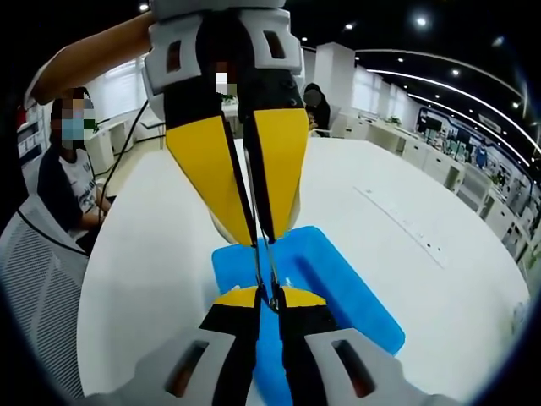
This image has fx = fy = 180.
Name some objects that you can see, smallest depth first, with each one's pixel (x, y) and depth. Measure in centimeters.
blue plastic tray: [304, 259]; 21.6 cm
white cabinet: [415, 153]; 175.3 cm
white cabinet: [357, 128]; 276.1 cm

